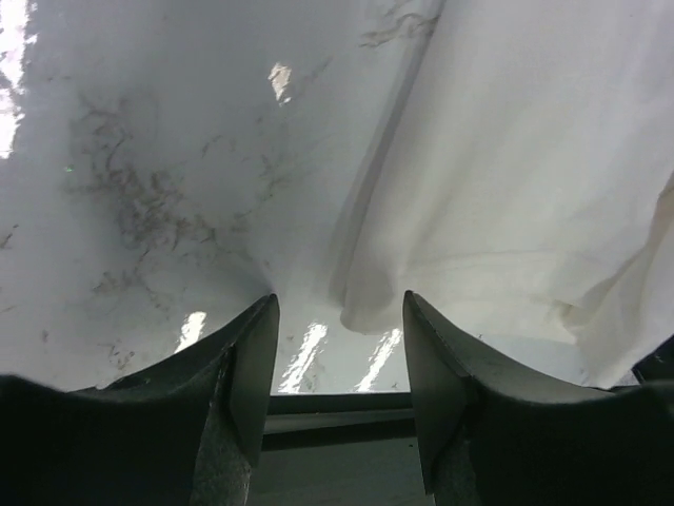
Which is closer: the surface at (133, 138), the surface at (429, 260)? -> surface at (133, 138)
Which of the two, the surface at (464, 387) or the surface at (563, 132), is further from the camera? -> surface at (563, 132)
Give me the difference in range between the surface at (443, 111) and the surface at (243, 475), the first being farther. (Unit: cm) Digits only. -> 3.5
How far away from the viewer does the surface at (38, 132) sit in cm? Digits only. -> 9.6
